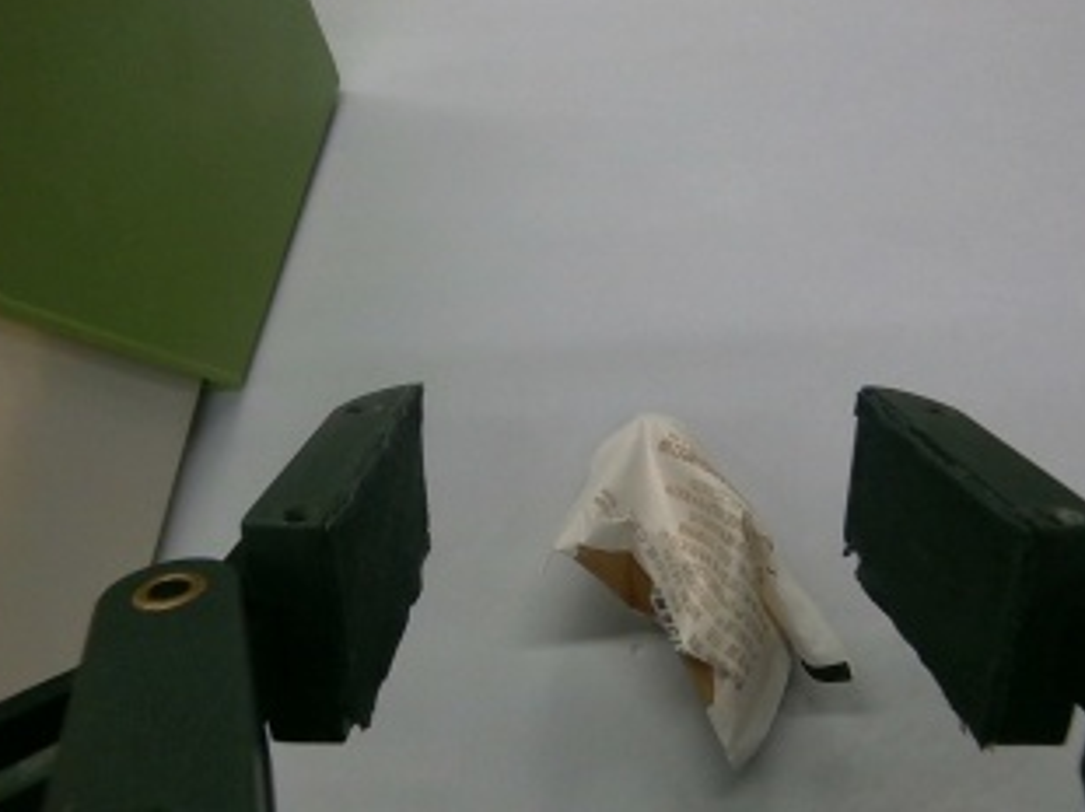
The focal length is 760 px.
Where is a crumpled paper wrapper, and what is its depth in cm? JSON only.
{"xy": [701, 586], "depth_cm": 12.4}
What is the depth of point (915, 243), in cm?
18.5
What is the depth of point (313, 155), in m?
0.221
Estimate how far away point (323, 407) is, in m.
0.175
